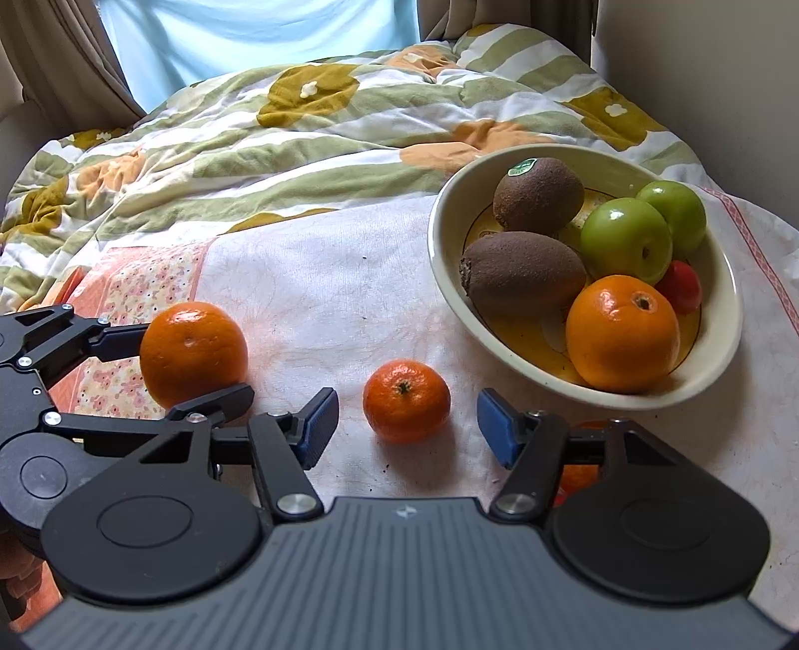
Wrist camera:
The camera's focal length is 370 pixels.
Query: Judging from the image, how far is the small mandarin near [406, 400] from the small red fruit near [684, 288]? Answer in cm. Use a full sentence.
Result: The real-world distance between the small mandarin near [406, 400] and the small red fruit near [684, 288] is approximately 17 cm.
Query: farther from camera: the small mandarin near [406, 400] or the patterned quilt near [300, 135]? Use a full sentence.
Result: Of the small mandarin near [406, 400] and the patterned quilt near [300, 135], the camera is farther from the patterned quilt.
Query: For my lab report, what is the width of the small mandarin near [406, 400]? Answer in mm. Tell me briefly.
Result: The small mandarin near [406, 400] measures 39 mm across.
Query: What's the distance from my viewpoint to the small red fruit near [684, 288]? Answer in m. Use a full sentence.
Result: From where the picture was taken, the small red fruit near [684, 288] is about 0.17 m away.
